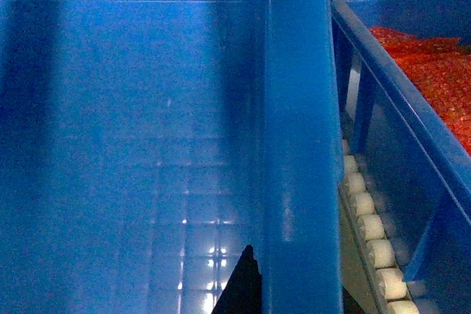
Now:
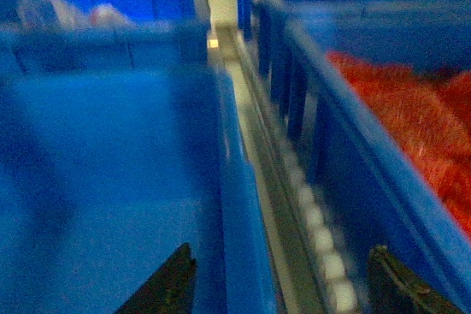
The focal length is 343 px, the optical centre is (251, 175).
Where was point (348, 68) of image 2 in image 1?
[392, 42]
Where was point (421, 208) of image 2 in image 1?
[447, 157]
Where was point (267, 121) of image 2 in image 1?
hidden
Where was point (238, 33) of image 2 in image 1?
hidden
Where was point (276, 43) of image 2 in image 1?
hidden
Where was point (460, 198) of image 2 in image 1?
out of view
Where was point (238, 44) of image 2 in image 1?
hidden
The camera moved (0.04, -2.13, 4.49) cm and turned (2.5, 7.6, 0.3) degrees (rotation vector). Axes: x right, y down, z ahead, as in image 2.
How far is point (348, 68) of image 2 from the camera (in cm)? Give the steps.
In image 1: (392, 42)
Lens distortion: small
With the camera's turn undone = (392, 42) rotated by (-2.5, -7.6, -0.3) degrees = (339, 64)
Disparity in x = 339 − 348 = -9 px, too small to triangulate
Depth ≈ 46.2 cm
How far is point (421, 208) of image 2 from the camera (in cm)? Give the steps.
In image 1: (447, 157)
Lens distortion: small
With the camera's turn undone = (447, 157) rotated by (-2.5, -7.6, -0.3) degrees = (390, 172)
Disparity in y = 172 − 208 = -36 px
Pixels from centre = 172 − 175 = -3 px
Depth = (focal length × move down − pixels from centre × move ahead) / disparity = (343 × (-2.13) − (-3) × 4.49) / (-36) = (-730.59 − (-13.47)) / (-36) = -717.12 / (-36) = 19.9 cm
